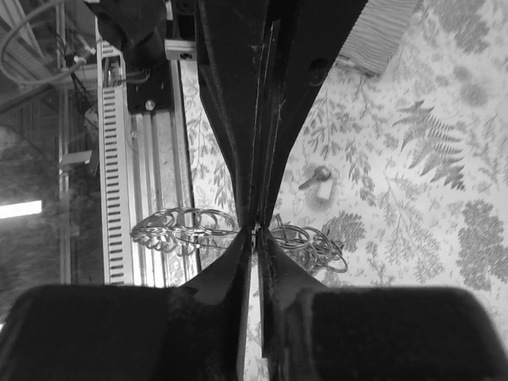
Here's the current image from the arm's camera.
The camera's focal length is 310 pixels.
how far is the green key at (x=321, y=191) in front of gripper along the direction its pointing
About 21.7 cm.
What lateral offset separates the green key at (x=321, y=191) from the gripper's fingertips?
Right 9.6 cm.
